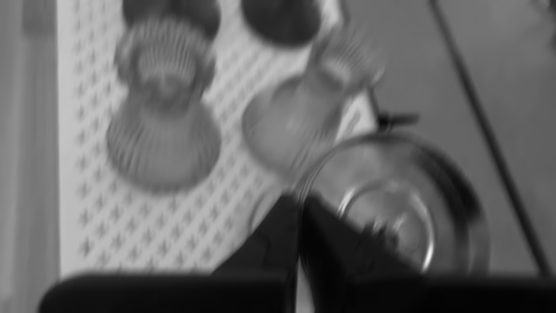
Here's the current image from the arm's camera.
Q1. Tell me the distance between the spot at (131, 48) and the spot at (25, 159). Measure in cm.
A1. 25.2 cm

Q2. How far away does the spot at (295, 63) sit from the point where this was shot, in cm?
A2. 25.9 cm

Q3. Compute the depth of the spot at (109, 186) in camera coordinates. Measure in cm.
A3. 18.4 cm

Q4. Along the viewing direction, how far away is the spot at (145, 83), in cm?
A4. 12.9 cm

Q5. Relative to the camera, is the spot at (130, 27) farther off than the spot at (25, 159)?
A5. no

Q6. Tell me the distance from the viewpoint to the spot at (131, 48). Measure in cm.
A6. 12.4 cm

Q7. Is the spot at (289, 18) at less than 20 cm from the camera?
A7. no

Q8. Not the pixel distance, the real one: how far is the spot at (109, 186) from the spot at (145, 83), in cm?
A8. 8.5 cm

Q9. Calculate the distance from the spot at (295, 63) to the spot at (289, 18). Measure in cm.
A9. 3.9 cm

